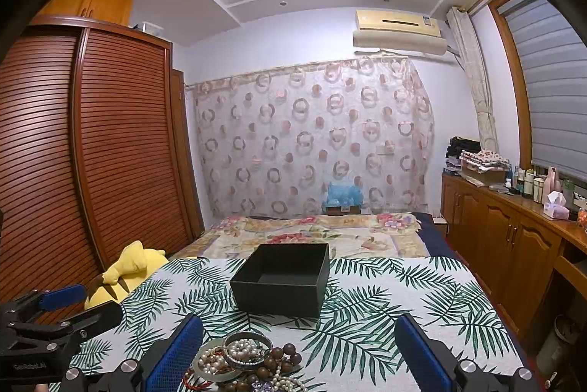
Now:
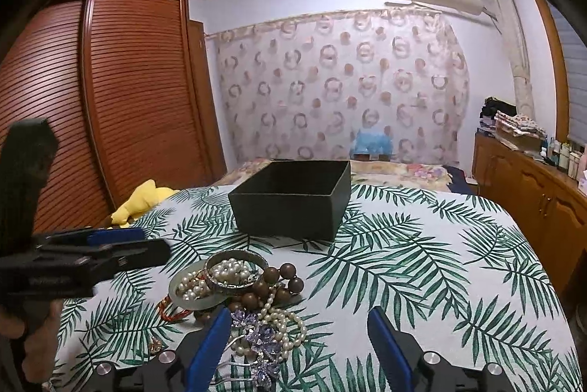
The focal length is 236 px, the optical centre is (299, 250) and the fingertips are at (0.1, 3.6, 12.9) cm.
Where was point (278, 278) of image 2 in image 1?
[283, 355]
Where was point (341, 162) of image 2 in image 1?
[321, 246]
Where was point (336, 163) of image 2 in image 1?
[316, 246]
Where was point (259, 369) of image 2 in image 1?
out of view
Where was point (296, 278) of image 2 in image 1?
[296, 354]
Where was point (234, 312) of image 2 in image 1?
[253, 382]
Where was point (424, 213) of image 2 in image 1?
[392, 283]
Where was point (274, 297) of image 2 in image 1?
[281, 368]
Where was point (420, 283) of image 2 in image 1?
[389, 346]
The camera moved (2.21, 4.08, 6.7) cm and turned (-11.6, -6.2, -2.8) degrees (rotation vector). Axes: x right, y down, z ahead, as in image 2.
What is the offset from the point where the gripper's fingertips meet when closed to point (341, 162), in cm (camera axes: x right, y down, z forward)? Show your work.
Same point in image 1: (321, 246)
Lens distortion: too large to triangulate
Estimated depth ≈ 32.4 cm
Right of the camera ≈ 6.1 cm
Down from the camera ≈ -12.8 cm
From the fingertips = (right, down, depth) - fingertips = (6.1, -12.8, 32.4) - (0.1, 3.6, 12.9) = (6.0, -16.4, 19.5) cm
Between the fingers? no
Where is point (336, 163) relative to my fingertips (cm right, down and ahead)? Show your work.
Same point in image 1: (316, 246)
Lens distortion: too large to triangulate
Estimated depth ≈ 32.7 cm
Right of the camera ≈ 5.4 cm
Down from the camera ≈ -12.8 cm
From the fingertips = (right, down, depth) - fingertips = (5.4, -12.8, 32.7) - (0.1, 3.6, 12.9) = (5.3, -16.4, 19.8) cm
Between the fingers? no
